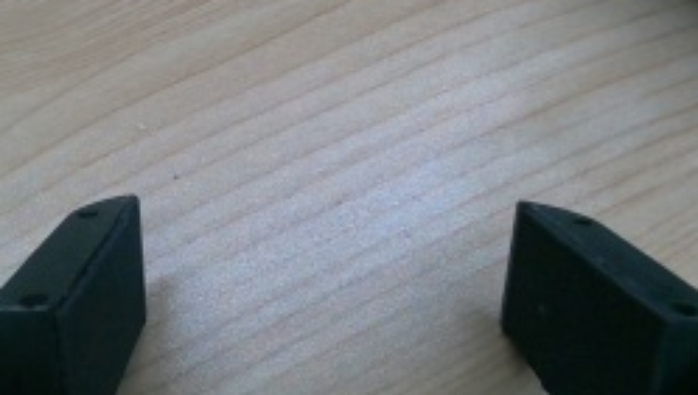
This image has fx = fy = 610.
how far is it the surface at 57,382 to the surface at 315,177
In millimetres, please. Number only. 71
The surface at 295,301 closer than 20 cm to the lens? Yes
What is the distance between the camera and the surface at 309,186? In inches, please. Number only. 4.8
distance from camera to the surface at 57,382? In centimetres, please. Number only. 6.0
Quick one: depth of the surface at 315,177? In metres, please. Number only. 0.123
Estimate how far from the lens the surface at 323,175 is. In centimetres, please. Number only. 12.3
